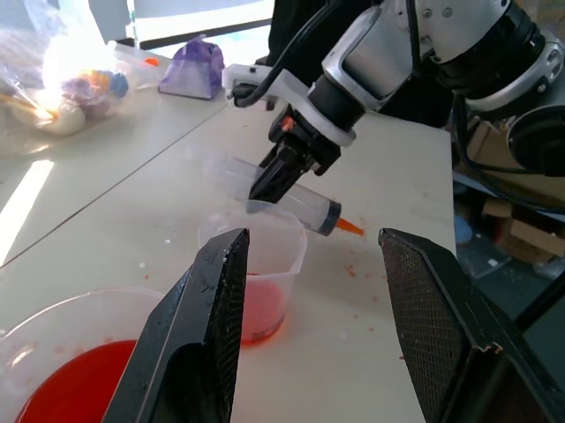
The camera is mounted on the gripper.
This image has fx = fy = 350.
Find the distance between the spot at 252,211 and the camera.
Approx. 26.6 centimetres.
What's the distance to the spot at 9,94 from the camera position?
Approx. 44.1 centimetres.
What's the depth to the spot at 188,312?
Approx. 6.5 centimetres.
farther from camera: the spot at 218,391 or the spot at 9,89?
The spot at 9,89.
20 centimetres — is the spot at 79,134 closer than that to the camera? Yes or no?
No.
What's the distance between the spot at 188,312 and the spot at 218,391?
Approx. 1.7 centimetres.
